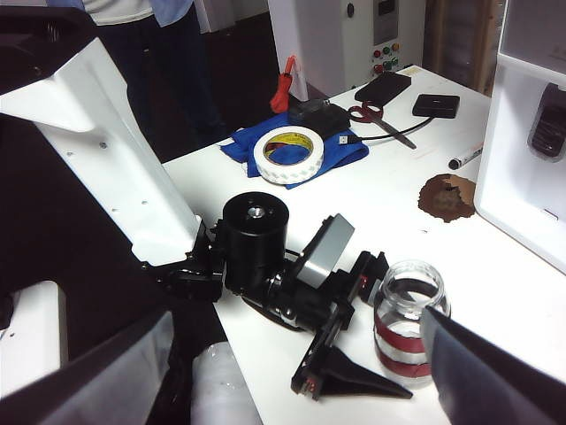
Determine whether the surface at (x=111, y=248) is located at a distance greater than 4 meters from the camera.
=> No.
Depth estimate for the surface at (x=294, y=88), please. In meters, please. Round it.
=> 2.7 meters.
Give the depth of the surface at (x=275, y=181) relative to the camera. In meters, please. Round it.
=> 0.7 meters.
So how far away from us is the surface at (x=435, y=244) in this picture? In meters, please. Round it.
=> 0.5 meters.
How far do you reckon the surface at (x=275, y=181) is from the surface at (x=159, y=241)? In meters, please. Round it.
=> 0.3 meters.
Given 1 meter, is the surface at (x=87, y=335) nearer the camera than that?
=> No.
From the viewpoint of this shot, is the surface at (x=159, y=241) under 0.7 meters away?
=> Yes.
